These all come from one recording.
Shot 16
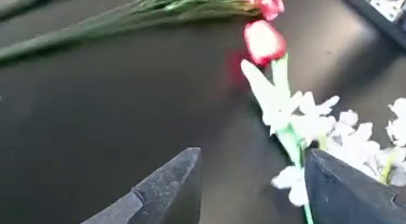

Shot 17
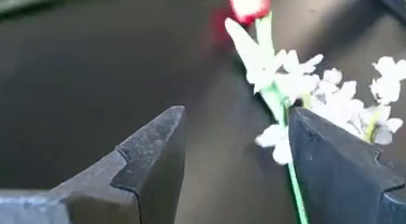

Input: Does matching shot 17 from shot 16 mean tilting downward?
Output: Yes
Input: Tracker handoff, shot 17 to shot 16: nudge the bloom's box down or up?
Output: Down
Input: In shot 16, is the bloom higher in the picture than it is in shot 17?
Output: No
